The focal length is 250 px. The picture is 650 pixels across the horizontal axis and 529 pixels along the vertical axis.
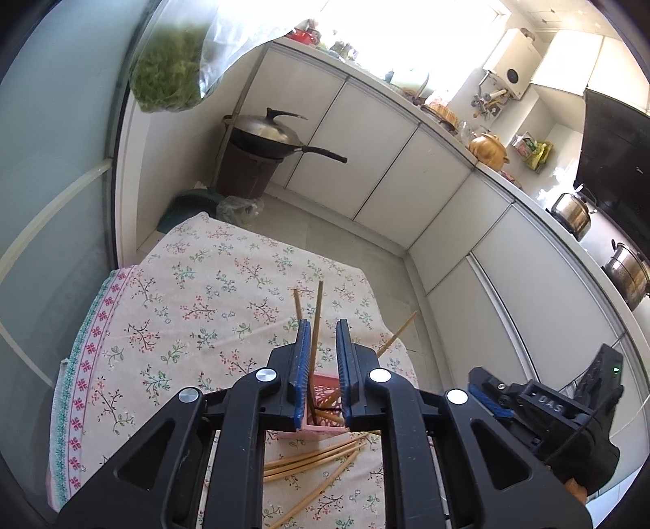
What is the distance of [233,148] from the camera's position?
843 mm

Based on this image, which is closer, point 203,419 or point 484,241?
point 203,419

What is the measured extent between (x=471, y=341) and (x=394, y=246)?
79.4 cm

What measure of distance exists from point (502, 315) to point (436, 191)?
0.773 meters

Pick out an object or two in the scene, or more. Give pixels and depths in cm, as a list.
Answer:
- table [183,304]: 36.3 cm

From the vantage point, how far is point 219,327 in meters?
0.370

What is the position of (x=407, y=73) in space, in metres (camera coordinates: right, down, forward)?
(0.489, -1.135, 1.102)

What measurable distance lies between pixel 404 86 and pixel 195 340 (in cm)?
163.9

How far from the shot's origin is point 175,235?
46.4 cm

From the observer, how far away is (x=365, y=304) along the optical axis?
0.598m

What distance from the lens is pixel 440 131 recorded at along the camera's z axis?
1.017 m

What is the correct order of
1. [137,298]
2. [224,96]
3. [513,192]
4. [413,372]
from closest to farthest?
[137,298] → [413,372] → [224,96] → [513,192]

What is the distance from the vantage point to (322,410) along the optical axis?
286 mm

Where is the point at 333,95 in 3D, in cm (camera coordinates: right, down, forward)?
(3.9, -76.4, 94.1)

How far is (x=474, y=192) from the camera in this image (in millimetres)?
1090

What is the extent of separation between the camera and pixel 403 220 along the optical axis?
4.496 feet

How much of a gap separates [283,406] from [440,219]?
1.428 metres

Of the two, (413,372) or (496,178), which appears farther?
(496,178)
